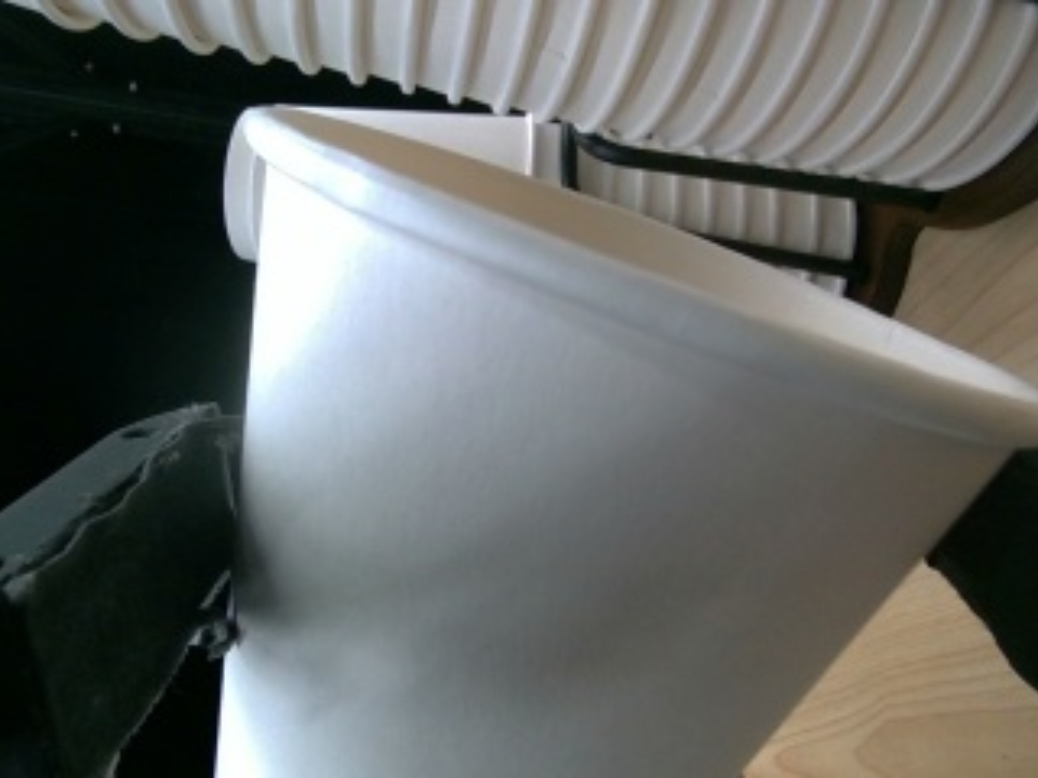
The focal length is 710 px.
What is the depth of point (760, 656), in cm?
6.5
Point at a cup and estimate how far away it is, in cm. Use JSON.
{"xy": [533, 536], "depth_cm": 5.7}
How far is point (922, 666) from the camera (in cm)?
22.4
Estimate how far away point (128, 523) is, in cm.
6.6
